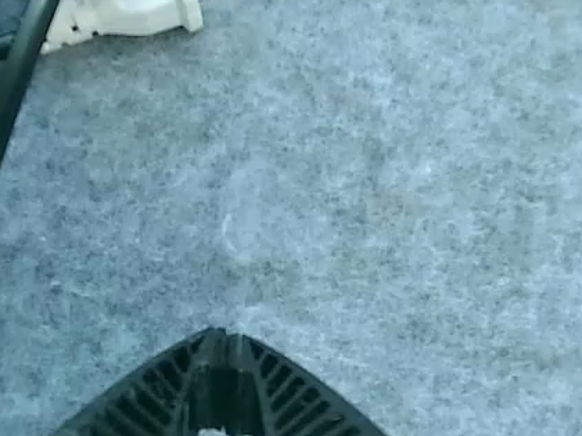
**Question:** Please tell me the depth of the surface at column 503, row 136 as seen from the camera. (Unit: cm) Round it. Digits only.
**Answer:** 15

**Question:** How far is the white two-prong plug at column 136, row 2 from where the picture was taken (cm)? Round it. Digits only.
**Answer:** 14

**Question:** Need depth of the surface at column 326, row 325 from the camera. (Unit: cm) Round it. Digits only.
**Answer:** 14

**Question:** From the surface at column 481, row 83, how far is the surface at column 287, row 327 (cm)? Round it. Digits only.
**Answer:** 8

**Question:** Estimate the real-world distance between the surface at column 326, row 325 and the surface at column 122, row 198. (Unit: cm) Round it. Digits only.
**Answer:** 5

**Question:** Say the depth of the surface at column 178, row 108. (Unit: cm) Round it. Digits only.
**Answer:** 14

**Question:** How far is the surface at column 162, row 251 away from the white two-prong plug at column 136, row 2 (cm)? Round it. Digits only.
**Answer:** 5

